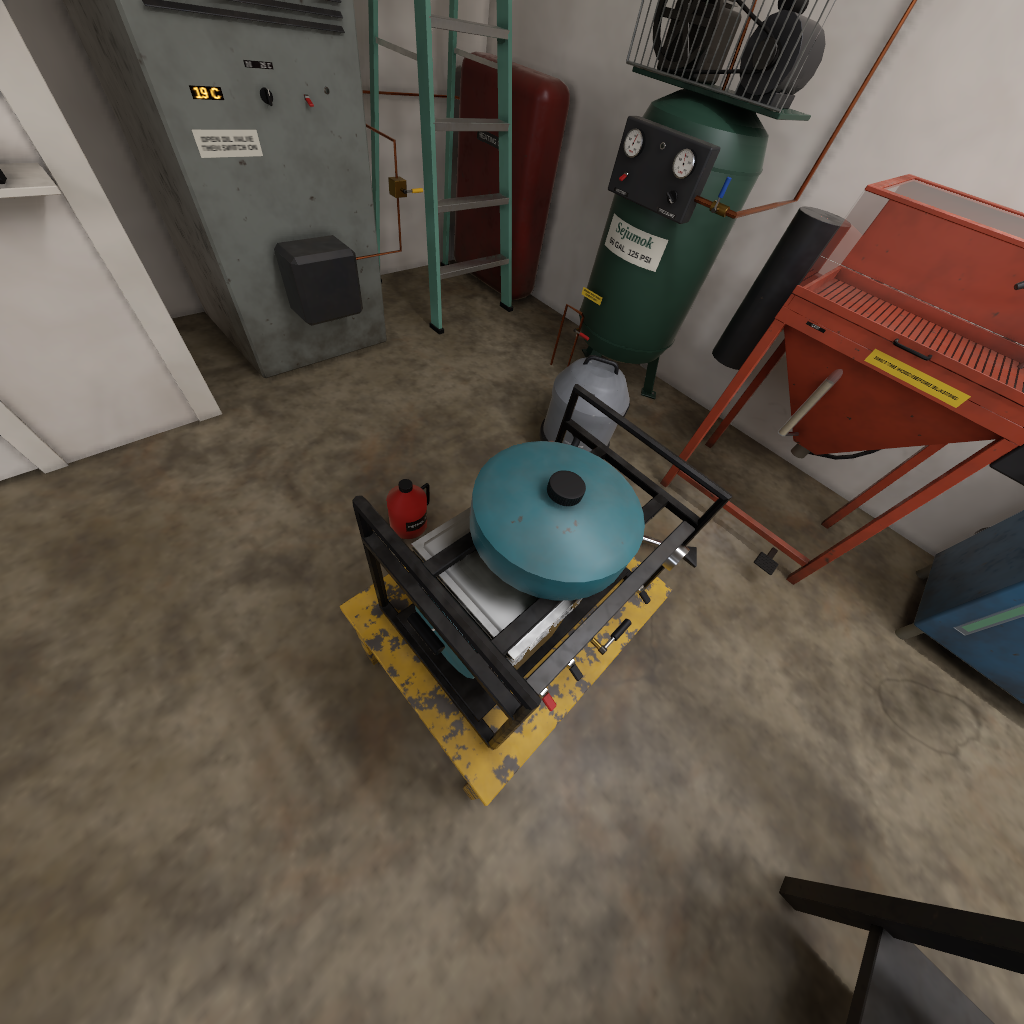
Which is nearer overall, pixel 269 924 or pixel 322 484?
pixel 269 924

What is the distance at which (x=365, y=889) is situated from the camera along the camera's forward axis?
0.961 m

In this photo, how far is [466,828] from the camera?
106.0cm

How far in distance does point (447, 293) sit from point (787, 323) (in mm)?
2199

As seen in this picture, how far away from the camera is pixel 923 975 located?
0.810 m

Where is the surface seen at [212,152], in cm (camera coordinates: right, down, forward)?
(-100.9, -121.1, 133.5)

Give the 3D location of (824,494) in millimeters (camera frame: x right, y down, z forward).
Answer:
(1674, -94, 2122)

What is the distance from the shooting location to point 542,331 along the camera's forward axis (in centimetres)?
266.5

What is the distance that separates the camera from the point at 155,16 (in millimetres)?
1094

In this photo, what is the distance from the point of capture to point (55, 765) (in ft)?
3.296

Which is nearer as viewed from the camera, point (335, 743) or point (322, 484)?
point (335, 743)

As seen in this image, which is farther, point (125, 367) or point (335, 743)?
point (125, 367)

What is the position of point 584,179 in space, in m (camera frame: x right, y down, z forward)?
(0.418, -1.918, 2.285)

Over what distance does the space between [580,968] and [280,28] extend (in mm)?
2792

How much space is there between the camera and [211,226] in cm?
145.5

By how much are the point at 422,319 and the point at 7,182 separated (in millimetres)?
1745

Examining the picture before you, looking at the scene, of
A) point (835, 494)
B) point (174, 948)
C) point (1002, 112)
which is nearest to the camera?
point (174, 948)

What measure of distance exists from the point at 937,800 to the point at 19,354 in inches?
128.54

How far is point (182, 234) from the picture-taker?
1.720 metres

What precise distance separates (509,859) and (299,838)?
537 mm

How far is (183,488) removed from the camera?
1530mm

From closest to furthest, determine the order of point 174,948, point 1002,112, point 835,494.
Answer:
1. point 174,948
2. point 1002,112
3. point 835,494

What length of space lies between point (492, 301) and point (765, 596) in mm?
2478
